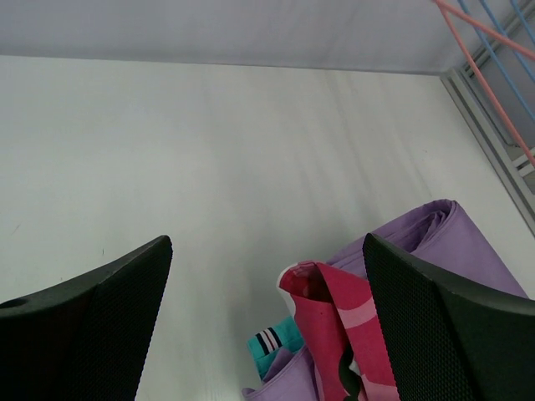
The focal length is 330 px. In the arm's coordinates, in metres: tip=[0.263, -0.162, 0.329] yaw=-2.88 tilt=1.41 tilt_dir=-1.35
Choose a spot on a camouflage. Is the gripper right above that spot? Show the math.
Camouflage: at (348, 376)
Spot straight below the gripper: (216, 338)
Gap right in the image ≈ 0.092 m
Gap up in the image ≈ -0.051 m
Image right, in the arm's axes = (cos(yaw), sin(yaw)) = (cos(-2.88), sin(-2.88)) = (-0.966, -0.259)
Image up, in the arm's axes = (-sin(yaw), cos(yaw)) = (0.259, -0.966)
Move = gap right × image right + gap up × image up = 0.092 × (-0.966, -0.259) + (-0.051) × (0.259, -0.966) = (-0.102, 0.025) m
Goal = tip + move = (0.263, -0.162) + (-0.102, 0.025) = (0.161, -0.137) m
Length of the move = √((-0.102)² + 0.025²) = 0.105 m
Lined up (within 0.02 m)? 0.105 ≥ 0.02, so no
